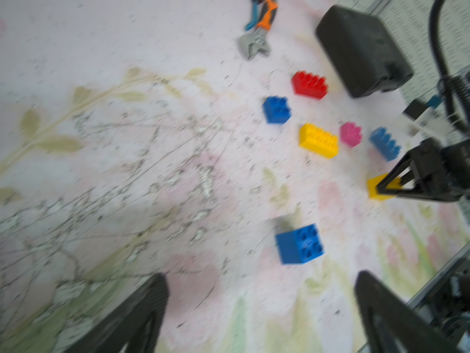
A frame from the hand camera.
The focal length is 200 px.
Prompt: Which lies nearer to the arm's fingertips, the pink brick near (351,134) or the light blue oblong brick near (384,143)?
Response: the pink brick

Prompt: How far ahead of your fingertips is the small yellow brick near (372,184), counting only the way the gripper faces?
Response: 246 millimeters

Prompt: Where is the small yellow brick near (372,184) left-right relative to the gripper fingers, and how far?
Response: 199 millimeters right

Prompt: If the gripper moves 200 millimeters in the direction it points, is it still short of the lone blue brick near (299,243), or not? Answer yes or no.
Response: no

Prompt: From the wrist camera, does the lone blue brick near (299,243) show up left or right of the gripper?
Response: right

